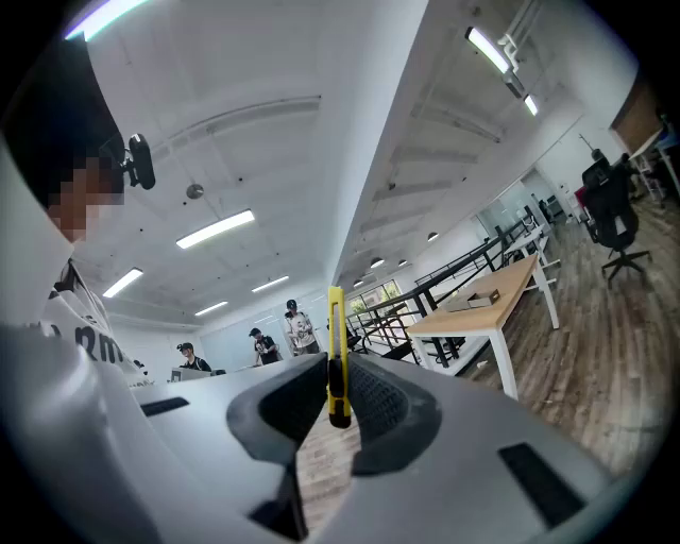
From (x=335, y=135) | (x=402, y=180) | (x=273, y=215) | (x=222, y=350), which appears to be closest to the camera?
(x=335, y=135)

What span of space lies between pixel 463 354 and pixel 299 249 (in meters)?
5.02

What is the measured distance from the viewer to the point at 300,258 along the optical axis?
19.127ft

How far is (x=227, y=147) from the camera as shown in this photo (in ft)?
5.22

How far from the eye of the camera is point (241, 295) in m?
5.70

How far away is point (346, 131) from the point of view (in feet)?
4.41

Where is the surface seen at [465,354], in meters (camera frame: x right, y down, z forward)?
(1.343, 0.856, 1.356)

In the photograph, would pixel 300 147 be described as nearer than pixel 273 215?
Yes

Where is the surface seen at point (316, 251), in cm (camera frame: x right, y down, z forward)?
(-86.6, -82.8, 570.4)

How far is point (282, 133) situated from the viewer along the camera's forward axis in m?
1.79

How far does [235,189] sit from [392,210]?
4.76 metres

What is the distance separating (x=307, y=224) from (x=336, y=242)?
154.1cm

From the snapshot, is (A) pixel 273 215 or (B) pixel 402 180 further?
(B) pixel 402 180

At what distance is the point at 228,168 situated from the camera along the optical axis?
1.90m

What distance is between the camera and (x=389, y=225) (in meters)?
5.94

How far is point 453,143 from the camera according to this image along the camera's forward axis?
295.3 cm

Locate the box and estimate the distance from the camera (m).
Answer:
(485,299), 0.742 m

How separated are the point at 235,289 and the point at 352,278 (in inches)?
204.70

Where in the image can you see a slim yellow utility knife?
(335, 351)
